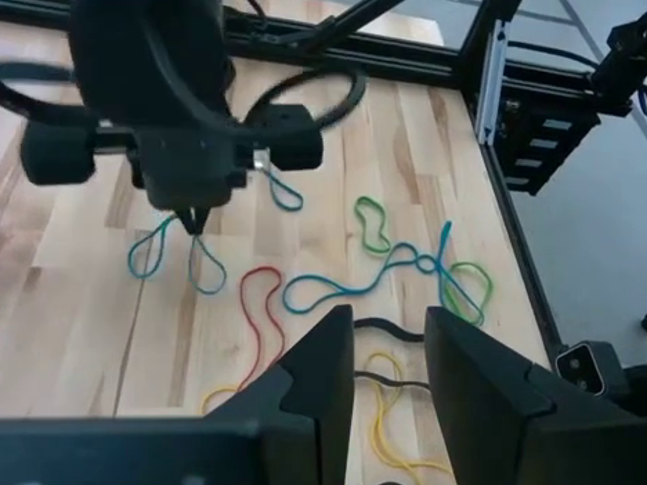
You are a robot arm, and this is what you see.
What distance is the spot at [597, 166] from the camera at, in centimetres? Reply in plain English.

About 192.5 cm from the camera.

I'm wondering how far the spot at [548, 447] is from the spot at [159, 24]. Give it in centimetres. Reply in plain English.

I get 19.4 cm.

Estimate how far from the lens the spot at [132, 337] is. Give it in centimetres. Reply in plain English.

I'd say 35.2 cm.

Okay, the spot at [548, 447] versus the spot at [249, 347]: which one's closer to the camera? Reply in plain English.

The spot at [548, 447], I think.

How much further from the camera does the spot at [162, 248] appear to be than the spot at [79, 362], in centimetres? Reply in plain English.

The spot at [162, 248] is farther by 6.5 cm.

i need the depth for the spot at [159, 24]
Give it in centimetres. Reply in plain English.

Roughly 18.2 cm.

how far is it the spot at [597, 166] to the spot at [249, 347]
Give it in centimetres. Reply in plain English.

207.0 cm

